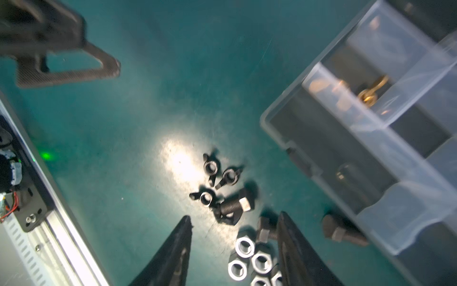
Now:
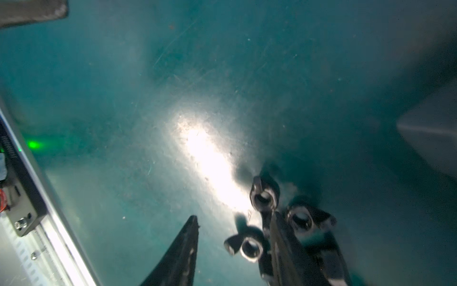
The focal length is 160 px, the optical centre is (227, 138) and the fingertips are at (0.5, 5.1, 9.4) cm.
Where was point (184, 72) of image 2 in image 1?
[165, 101]
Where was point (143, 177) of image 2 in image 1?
[138, 167]
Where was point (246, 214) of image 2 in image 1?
[203, 180]
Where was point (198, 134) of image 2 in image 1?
[174, 136]
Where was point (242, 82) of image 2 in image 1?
[197, 105]
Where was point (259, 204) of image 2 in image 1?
[208, 171]
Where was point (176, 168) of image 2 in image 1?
[160, 158]
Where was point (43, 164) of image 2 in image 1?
[55, 169]
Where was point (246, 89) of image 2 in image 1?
[199, 109]
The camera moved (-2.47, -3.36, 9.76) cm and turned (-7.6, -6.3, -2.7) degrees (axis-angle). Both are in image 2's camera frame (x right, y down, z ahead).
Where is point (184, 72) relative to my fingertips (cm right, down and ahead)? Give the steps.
Match in image 1: (165, 101)
Lens distortion: small
Without the rotation = (165, 101) rotated by (7.6, 6.3, 2.7) degrees = (185, 77)
Parallax in y = 77 - 72 = 5 px, too small to triangulate
Estimated depth ≈ 12.9 cm
Right of the camera ≈ -3.4 cm
Down from the camera ≈ -5.0 cm
From the fingertips = (right, down, depth) - fingertips = (-3.4, -5.0, 12.9) - (0.5, 5.1, 9.4) = (-3.9, -10.1, 3.5) cm
If I closed now, would that point be between the fingertips? no
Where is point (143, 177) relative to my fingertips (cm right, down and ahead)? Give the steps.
Match in image 1: (138, 167)
Lens distortion: small
Without the rotation = (138, 167) rotated by (7.6, 6.3, 2.7) degrees = (160, 141)
Parallax in y = 141 - 177 = -36 px
Pixels from centre = 141 - 138 = 3 px
Depth = (focal length * move down - pixels from centre * move ahead) / parallax = (160 * (-3.36) - 3 * 9.76) / (-36) = (-537.6 - 29.28) / (-36) = -566.88 / (-36) = 15.7 cm
Right of the camera ≈ -8.2 cm
Down from the camera ≈ 3.6 cm
From the fingertips = (right, down, depth) - fingertips = (-8.2, 3.6, 15.7) - (0.5, 5.1, 9.4) = (-8.7, -1.5, 6.3) cm
If I closed now, would that point be between the fingertips? no
